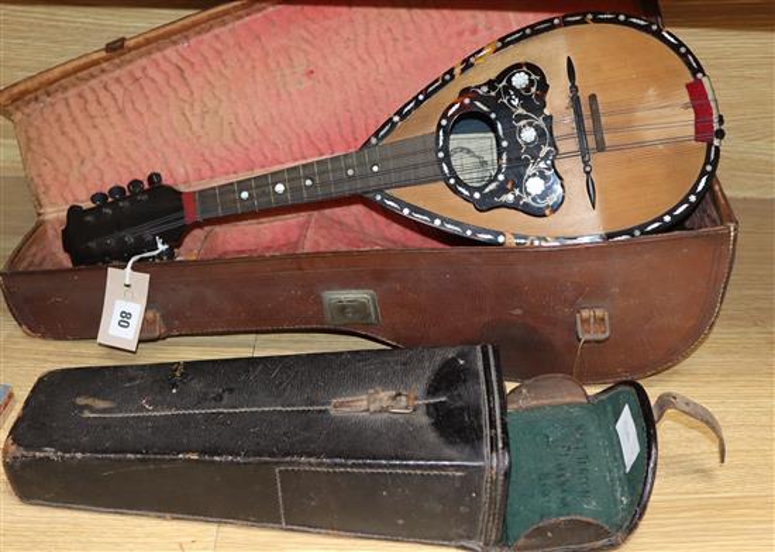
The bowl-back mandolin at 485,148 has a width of 0.16 metres.
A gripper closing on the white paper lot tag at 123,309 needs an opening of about 0.04 metres.
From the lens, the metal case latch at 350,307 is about 1.28 metres away.
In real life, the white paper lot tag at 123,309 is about 0.07 metres long.
